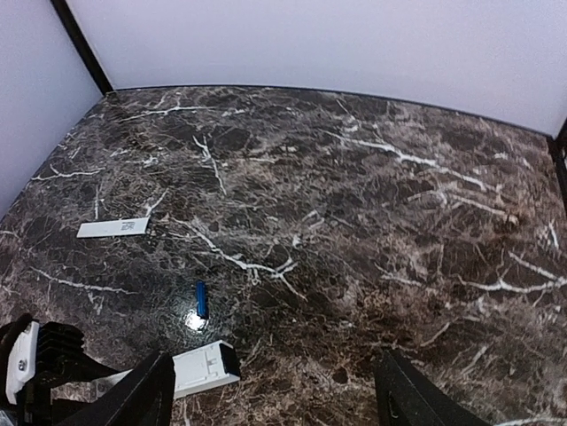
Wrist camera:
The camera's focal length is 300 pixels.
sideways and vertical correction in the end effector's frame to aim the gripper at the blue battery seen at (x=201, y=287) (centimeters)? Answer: 8.9 cm to the left, 14.3 cm down
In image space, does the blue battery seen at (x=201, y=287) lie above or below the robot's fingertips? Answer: above
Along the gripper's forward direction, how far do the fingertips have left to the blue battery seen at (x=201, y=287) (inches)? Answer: 8.4 in
